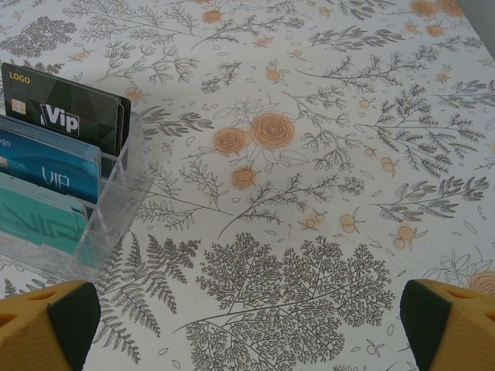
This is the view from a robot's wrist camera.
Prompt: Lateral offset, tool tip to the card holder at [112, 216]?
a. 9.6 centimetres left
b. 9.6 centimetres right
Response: a

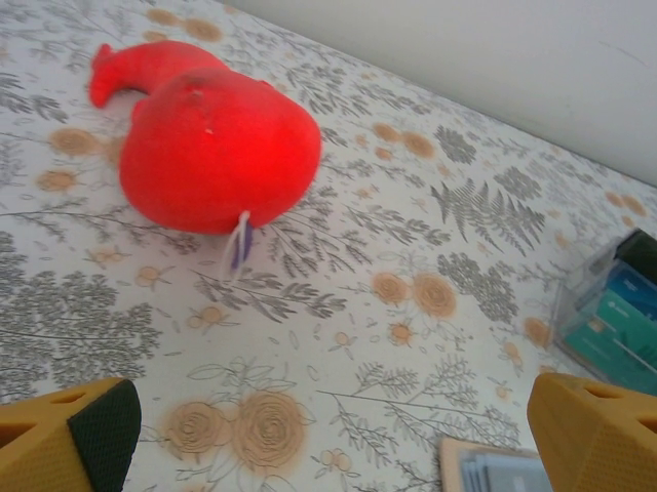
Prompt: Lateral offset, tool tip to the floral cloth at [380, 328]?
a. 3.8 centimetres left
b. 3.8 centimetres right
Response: b

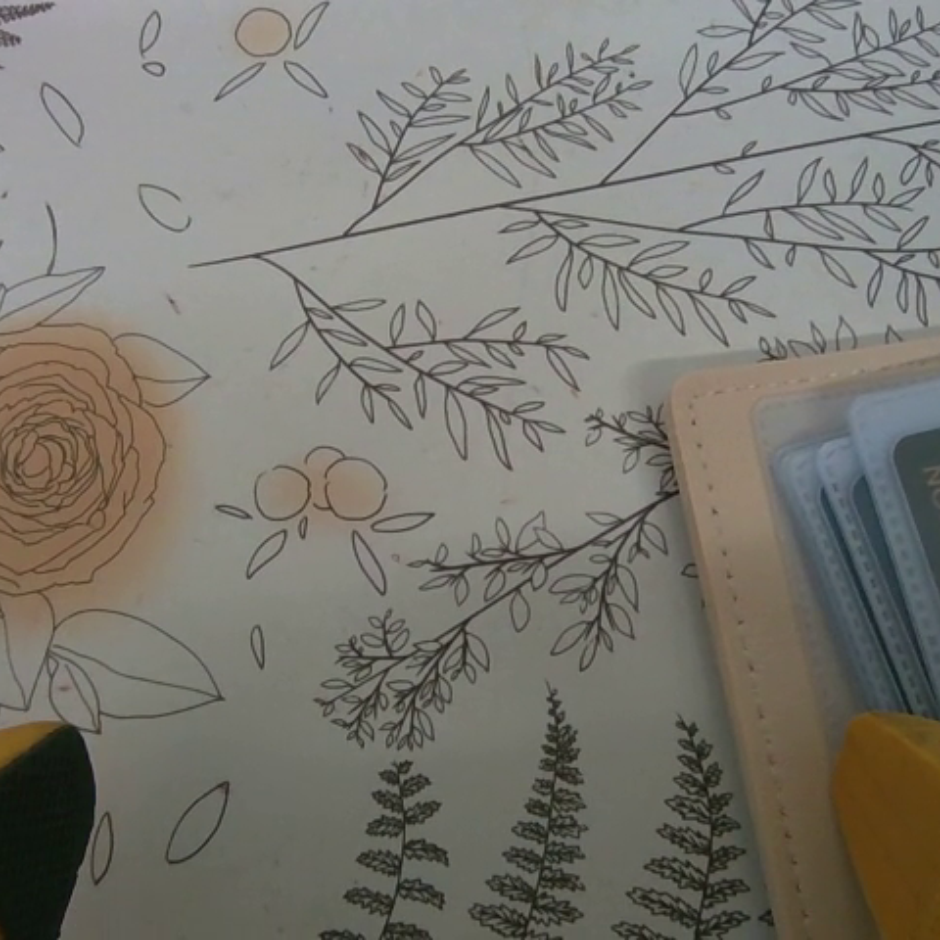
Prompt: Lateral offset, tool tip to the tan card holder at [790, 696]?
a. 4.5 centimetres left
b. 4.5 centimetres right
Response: b

